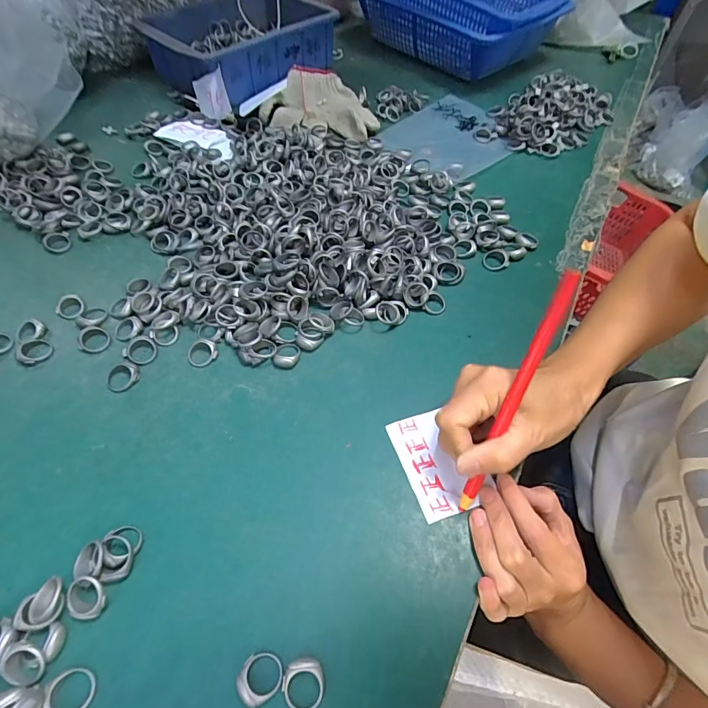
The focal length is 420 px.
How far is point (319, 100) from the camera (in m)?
0.572
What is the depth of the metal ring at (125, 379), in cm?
33.1
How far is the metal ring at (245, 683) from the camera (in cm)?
22.3
